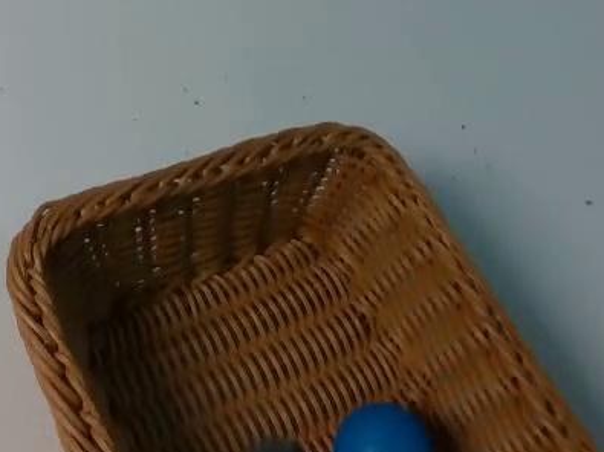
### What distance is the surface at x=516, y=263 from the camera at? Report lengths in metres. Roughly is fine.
0.52

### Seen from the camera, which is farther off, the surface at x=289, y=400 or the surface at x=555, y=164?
surface at x=555, y=164

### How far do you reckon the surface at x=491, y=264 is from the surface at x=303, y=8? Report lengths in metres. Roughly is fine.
0.19

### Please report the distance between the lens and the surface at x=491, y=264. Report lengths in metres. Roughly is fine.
0.52

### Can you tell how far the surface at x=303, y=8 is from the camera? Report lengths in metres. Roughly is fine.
0.57

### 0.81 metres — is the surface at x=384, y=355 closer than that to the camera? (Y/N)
Y

